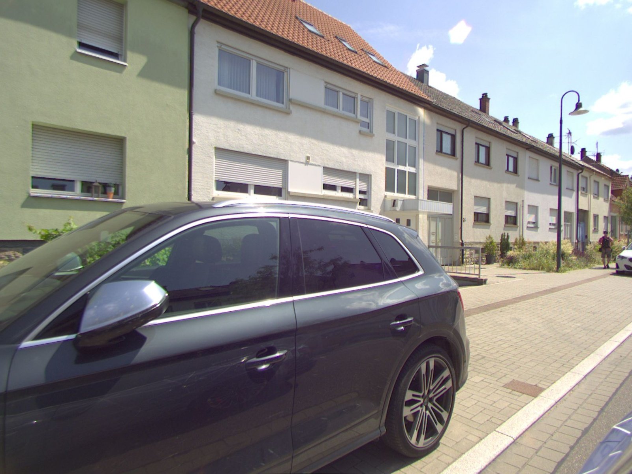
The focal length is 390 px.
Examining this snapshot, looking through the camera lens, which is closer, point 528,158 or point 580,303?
point 580,303

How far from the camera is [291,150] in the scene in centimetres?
1187

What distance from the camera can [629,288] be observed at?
11132 millimetres

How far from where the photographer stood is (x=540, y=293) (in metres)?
9.77

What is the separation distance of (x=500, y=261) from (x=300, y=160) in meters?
11.6

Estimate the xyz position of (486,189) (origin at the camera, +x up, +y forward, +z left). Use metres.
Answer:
(2.37, 20.37, -8.80)

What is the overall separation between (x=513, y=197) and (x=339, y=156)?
14066 millimetres

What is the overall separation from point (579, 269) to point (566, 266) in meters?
0.49

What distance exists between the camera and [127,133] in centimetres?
867

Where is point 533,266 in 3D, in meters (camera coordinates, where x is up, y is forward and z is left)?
(-1.21, 17.30, -9.50)

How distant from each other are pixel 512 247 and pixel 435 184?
8.48m

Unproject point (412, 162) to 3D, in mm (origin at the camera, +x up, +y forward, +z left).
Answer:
(3036, 16688, -4073)

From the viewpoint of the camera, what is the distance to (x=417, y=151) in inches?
648

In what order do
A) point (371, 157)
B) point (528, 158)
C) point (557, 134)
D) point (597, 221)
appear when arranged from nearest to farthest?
point (371, 157) < point (528, 158) < point (597, 221) < point (557, 134)

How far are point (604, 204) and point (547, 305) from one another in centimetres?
3479

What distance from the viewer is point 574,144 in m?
36.5

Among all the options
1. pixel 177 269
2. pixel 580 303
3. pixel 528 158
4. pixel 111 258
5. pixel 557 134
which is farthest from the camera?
pixel 557 134

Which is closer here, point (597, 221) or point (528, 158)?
point (528, 158)

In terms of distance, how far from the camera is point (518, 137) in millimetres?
21905

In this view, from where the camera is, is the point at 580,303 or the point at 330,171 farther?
the point at 330,171

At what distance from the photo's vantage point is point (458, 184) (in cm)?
1848

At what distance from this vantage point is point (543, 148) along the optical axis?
80.4 ft

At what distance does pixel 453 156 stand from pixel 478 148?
10.4ft
